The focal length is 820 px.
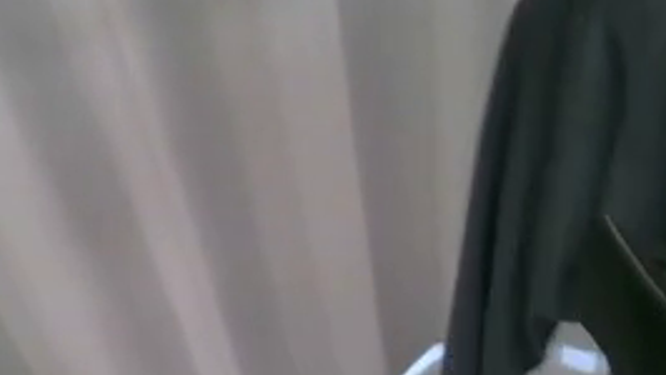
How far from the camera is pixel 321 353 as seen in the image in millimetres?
1354

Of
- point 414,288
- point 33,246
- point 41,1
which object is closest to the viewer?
point 41,1

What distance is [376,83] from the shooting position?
1.05 m

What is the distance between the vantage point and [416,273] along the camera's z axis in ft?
4.22

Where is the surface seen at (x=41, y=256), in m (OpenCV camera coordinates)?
(-0.393, 0.092, 1.053)

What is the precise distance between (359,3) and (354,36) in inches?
1.61

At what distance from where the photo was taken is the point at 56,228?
103.0cm

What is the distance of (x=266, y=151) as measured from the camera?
3.512 feet

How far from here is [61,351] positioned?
1176 mm

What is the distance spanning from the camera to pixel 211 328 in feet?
4.01

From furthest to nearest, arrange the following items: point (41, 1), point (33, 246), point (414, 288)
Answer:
point (414, 288) → point (33, 246) → point (41, 1)

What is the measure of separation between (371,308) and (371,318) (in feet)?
0.07

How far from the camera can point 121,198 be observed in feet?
3.41

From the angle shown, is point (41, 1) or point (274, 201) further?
point (274, 201)

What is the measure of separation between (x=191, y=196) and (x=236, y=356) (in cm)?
32.5

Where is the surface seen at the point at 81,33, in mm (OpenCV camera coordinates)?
(-279, -171, 891)

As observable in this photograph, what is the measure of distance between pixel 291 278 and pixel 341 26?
1.356 feet

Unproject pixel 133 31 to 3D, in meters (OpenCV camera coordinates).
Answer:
(-0.223, -0.174, 0.907)

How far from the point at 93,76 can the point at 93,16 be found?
7.4 cm

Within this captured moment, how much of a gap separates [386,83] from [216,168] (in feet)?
0.78

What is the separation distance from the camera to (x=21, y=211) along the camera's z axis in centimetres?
100.0

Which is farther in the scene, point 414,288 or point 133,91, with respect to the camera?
point 414,288

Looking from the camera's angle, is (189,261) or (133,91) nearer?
(133,91)
